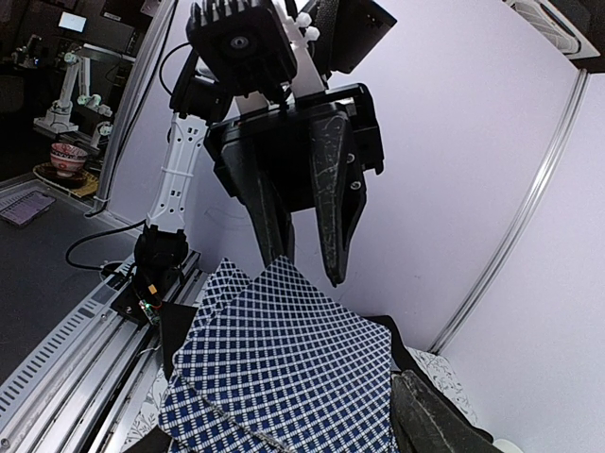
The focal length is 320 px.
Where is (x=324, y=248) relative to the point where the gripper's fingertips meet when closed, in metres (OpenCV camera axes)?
(0.007, -0.042, 0.040)

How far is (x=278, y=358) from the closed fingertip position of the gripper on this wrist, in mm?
14

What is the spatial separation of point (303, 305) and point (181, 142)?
42.5 cm

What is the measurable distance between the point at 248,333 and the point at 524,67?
2.936ft

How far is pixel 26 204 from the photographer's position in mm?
560

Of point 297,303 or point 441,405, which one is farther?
point 297,303

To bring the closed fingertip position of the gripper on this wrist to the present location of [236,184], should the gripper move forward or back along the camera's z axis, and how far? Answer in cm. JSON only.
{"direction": "forward", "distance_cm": 6.0}

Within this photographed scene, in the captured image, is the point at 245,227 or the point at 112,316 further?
the point at 245,227

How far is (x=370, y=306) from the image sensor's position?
83.1cm

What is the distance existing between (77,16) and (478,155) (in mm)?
4614

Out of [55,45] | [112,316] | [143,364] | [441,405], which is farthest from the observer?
[55,45]

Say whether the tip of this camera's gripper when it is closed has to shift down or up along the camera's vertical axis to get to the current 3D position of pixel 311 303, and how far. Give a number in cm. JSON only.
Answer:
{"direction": "up", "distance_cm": 2.0}

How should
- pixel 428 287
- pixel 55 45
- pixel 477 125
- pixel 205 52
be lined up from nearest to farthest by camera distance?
1. pixel 205 52
2. pixel 477 125
3. pixel 428 287
4. pixel 55 45

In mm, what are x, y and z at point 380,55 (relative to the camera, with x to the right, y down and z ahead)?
(169, -376, 632)

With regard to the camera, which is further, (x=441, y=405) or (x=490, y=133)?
(x=490, y=133)

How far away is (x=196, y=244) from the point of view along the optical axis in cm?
77.5

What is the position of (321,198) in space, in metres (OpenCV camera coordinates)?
(0.008, -0.011, 0.140)

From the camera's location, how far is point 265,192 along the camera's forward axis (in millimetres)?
150

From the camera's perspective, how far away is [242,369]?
86mm

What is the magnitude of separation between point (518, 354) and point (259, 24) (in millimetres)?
798

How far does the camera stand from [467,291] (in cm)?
82.0

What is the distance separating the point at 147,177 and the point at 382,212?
57.3 centimetres

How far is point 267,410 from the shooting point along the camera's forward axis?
0.08 metres

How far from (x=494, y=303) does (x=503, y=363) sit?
17.4 centimetres

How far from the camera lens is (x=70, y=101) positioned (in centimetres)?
100.4

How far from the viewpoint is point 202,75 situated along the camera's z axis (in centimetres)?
44.8

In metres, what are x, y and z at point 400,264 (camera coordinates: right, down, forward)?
(0.245, 0.102, 0.793)
